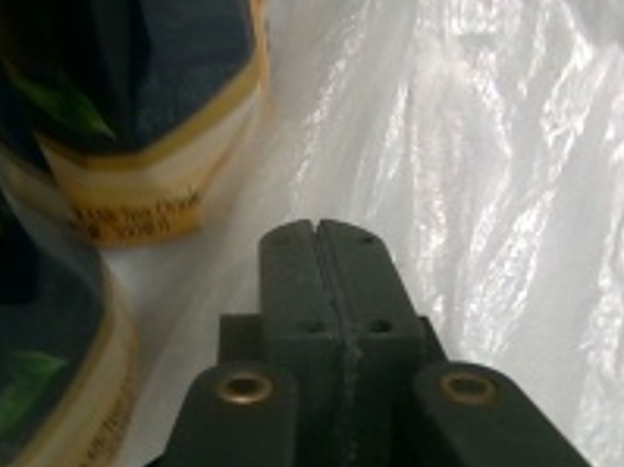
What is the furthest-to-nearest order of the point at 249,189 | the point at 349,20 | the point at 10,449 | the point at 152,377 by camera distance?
the point at 349,20
the point at 249,189
the point at 152,377
the point at 10,449

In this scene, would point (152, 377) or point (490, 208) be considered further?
point (490, 208)

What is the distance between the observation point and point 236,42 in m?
0.10

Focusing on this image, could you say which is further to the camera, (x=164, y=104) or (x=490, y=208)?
(x=490, y=208)

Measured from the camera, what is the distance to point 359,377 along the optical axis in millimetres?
78

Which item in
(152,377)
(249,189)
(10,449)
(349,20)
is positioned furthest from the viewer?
(349,20)

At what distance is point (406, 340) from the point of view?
78 mm

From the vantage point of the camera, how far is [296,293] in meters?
0.09

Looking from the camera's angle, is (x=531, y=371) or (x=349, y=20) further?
(x=349, y=20)

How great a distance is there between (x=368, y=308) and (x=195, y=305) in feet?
0.12

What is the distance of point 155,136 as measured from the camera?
103 mm

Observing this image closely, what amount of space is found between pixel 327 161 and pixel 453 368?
5.9 centimetres

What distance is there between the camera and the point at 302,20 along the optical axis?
0.489 feet

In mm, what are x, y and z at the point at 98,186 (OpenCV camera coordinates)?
(-35, -8, 108)

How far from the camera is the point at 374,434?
0.08 meters

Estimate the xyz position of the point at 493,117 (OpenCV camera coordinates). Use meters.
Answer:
(0.035, -0.023, 0.137)

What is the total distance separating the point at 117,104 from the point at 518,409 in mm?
66

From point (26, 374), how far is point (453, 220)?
0.08 metres

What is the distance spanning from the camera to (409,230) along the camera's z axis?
0.12 metres

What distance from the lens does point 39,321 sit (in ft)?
0.24

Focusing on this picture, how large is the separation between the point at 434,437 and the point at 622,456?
51 mm

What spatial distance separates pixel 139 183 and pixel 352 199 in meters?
0.04

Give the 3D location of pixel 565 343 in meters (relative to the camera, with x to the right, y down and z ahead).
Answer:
(0.039, 0.017, 0.110)
